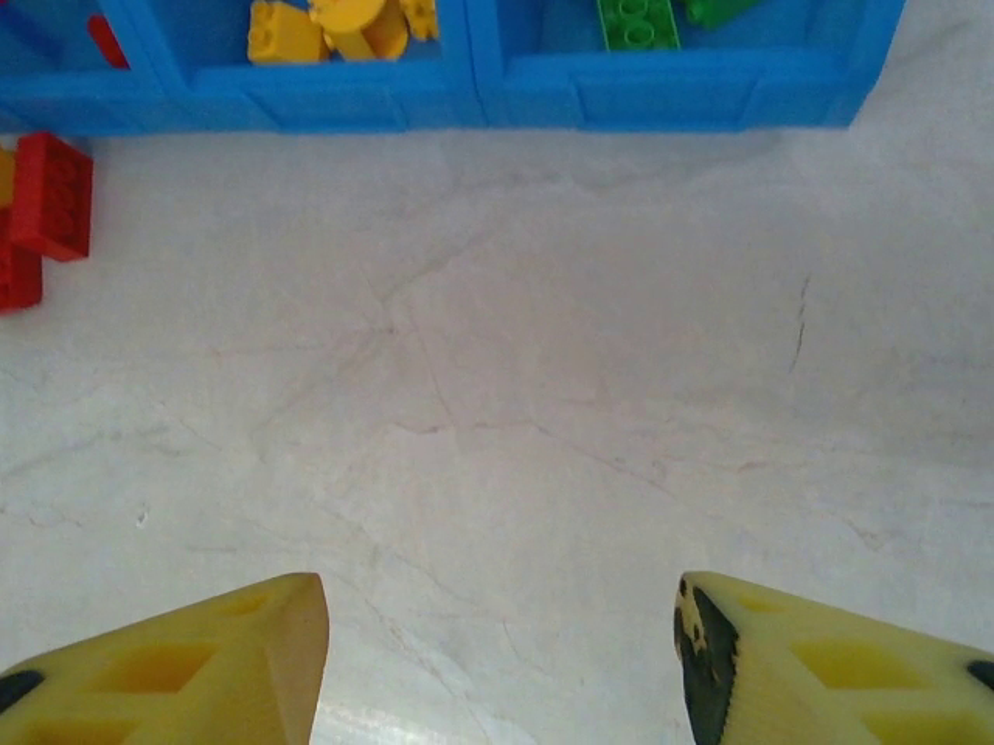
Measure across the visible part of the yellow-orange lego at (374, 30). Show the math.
True span ≈ 4.3 cm
Edges: (323, 30), (407, 30)
Span in pixels = 407 − 323 = 84 px
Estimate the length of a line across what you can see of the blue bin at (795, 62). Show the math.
True span ≈ 14.7 cm
Edges: (476, 65), (882, 65)
Span in pixels = 882 − 476 = 406 px
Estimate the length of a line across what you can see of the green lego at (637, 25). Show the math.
True span ≈ 3.3 cm
Edges: (603, 25), (674, 25)
Span in pixels = 674 − 603 = 71 px
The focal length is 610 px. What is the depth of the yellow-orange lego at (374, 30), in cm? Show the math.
Distance from the camera = focal length × true span / span in pixels = 610 × 4.3 / 84 = 31.2 cm
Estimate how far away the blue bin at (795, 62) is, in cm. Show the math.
Distance from the camera = focal length × true span / span in pixels = 610 × 14.7 / 406 = 22.1 cm
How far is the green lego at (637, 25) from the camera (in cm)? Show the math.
Distance from the camera = focal length × true span / span in pixels = 610 × 3.3 / 71 = 28.4 cm
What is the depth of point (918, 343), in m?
0.25
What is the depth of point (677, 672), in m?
0.24
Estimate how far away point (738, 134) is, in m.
0.28
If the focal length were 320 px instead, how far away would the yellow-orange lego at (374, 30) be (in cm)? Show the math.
Distance from the camera = focal length × true span / span in pixels = 320 × 4.3 / 84 = 16.4 cm
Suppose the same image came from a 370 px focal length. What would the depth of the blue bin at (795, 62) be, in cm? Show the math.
Distance from the camera = focal length × true span / span in pixels = 370 × 14.7 / 406 = 13.4 cm
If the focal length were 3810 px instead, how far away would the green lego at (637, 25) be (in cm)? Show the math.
Distance from the camera = focal length × true span / span in pixels = 3810 × 3.3 / 71 = 177.1 cm
